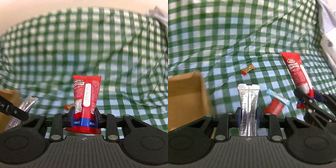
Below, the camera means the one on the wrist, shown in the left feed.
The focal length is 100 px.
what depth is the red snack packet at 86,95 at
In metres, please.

The red snack packet at 86,95 has a depth from the camera of 0.142 m.

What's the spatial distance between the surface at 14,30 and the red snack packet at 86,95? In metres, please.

The red snack packet at 86,95 lies at a distance from the surface at 14,30 of about 0.678 m.

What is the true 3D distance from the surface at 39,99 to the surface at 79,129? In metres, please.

The estimated distance from the surface at 79,129 to the surface at 39,99 is 0.374 m.

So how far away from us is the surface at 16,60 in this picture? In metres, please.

The image puts the surface at 16,60 at a depth of 0.502 m.

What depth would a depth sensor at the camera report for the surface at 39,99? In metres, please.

The distance between the lens and the surface at 39,99 is 0.420 m.

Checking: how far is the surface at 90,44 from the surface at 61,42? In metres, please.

From the surface at 90,44 to the surface at 61,42 it is 0.149 m.

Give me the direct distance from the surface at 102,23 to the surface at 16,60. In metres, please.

The distance from the surface at 102,23 to the surface at 16,60 is 0.563 m.

